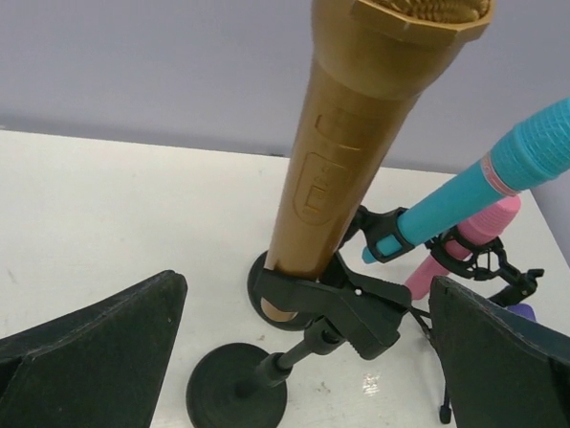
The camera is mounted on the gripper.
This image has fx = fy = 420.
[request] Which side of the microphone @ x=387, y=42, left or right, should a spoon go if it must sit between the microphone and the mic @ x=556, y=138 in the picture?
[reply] right
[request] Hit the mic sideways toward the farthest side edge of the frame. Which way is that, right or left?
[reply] left
